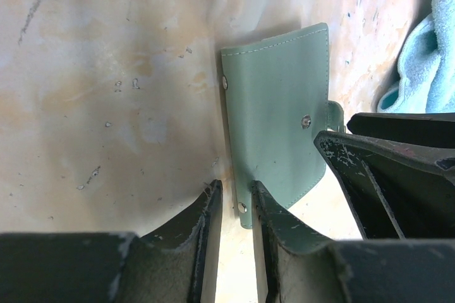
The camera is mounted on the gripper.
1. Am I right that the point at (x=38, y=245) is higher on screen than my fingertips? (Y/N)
N.
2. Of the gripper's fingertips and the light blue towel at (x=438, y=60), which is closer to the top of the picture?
The light blue towel at (x=438, y=60).
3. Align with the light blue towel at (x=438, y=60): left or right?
right
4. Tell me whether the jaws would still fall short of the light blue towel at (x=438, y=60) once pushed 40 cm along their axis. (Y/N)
N.
